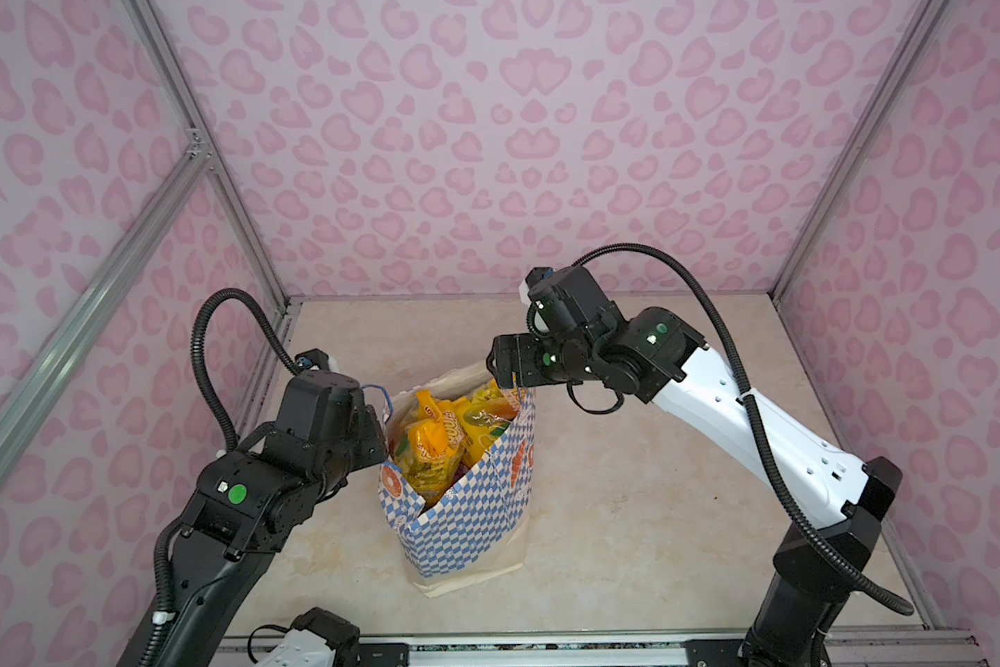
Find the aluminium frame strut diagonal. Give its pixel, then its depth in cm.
(125, 244), 75.0 cm
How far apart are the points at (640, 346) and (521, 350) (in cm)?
17.9
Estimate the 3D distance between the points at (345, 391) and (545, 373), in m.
0.24
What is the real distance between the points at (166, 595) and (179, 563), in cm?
2.3
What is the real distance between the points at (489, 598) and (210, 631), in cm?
49.4
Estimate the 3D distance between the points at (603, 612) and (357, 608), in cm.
38.3
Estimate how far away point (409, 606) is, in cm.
80.9
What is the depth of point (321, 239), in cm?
112.9
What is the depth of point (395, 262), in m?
1.18
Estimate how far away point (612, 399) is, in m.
1.05
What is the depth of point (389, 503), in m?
0.70
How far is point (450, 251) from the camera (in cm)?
116.5
